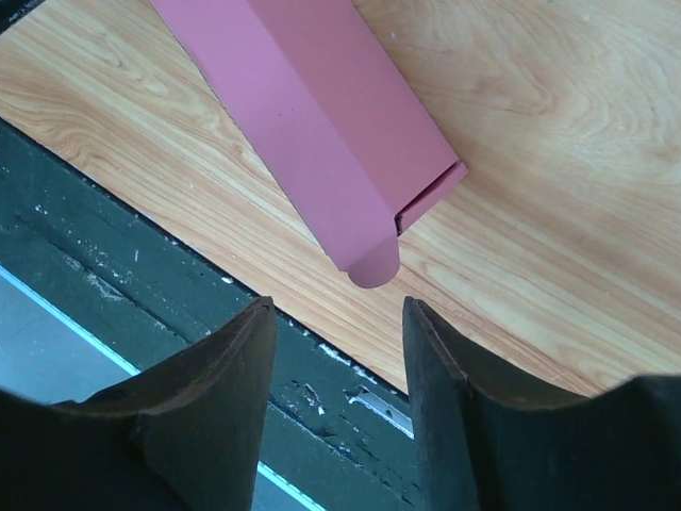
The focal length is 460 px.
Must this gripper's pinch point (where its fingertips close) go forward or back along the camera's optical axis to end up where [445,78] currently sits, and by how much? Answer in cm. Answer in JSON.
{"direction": "forward", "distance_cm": 4.7}

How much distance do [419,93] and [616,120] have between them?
0.079 metres

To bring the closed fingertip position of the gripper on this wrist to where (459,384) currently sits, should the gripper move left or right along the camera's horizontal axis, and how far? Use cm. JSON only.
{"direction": "right", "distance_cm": 2.7}

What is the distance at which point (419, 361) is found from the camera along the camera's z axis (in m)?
0.111

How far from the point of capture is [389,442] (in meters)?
0.276

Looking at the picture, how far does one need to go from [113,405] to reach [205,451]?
0.062 feet

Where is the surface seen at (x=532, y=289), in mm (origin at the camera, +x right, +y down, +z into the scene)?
(90, 16, 214)

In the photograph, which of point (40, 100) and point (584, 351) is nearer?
point (584, 351)

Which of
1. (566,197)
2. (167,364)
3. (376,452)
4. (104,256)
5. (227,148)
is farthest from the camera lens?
(104,256)

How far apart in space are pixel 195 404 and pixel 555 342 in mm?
195

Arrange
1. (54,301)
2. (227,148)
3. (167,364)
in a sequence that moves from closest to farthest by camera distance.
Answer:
(167,364) → (227,148) → (54,301)

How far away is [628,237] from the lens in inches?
7.51

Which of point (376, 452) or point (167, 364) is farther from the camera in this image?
point (376, 452)

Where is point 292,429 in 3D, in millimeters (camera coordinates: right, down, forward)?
(-32, 114, 300)

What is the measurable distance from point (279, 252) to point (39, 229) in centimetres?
19.7

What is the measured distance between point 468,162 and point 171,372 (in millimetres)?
162

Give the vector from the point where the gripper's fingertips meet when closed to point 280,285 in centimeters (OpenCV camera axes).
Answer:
(-2.9, 0.1, 12.0)

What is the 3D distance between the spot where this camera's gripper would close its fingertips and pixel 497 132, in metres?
0.112

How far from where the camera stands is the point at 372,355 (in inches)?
10.28

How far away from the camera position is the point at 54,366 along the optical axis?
1.251 ft

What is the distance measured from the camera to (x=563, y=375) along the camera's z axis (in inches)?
8.75

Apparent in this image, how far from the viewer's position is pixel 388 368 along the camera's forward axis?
0.853 feet

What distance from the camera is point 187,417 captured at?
2.64 inches

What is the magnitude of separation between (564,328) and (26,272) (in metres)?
0.375

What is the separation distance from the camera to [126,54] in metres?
0.253

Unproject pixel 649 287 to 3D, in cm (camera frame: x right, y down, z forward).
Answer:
(13.2, 1.4, 19.4)

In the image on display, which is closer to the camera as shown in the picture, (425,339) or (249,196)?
(425,339)
